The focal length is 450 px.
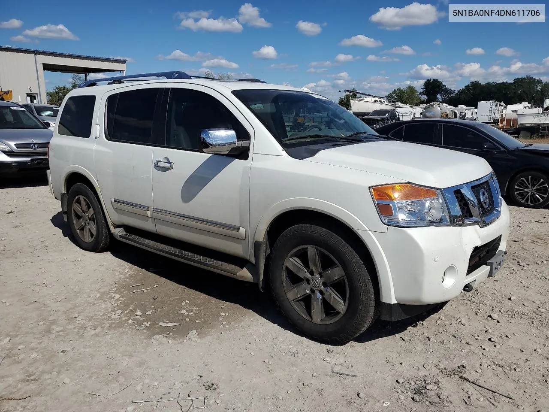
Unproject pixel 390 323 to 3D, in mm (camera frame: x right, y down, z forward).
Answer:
(946, 953, 3617)

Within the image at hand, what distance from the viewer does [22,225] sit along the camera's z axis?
21.9 ft

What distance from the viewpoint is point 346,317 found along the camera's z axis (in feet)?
10.1

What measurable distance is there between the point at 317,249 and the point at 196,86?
6.30ft

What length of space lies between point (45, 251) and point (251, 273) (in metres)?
3.26

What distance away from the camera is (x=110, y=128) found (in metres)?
4.73

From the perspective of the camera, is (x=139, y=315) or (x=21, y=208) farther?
(x=21, y=208)

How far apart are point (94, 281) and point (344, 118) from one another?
118 inches

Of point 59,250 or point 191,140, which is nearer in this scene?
point 191,140

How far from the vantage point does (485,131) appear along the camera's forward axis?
8.45m

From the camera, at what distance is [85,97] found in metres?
5.16

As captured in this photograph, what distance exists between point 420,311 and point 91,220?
3863mm

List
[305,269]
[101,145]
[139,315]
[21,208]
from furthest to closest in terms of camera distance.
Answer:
[21,208] > [101,145] > [139,315] > [305,269]

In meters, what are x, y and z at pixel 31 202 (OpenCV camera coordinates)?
(-4.50, -0.06, 8.24)

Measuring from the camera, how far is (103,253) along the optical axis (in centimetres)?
536

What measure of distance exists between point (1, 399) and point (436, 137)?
811 cm

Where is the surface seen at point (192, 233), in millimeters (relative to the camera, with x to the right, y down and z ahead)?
(-732, 247, 3967)

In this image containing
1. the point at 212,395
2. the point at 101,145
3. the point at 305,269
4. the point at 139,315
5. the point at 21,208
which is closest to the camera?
the point at 212,395

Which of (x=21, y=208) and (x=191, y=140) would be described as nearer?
(x=191, y=140)

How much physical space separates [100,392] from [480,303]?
314 centimetres

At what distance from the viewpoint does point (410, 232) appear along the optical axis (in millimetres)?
2748

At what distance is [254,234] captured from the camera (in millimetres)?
3484

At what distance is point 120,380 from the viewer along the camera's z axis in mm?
2865
